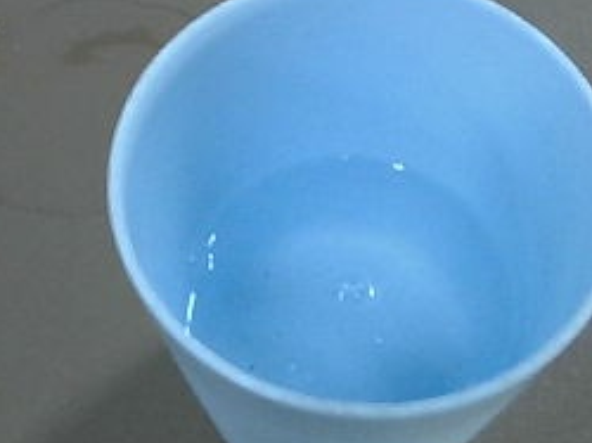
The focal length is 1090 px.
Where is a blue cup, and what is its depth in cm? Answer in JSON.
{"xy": [368, 188], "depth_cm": 22.2}
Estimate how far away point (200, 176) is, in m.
0.205
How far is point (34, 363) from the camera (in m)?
0.232
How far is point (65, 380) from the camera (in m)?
0.230
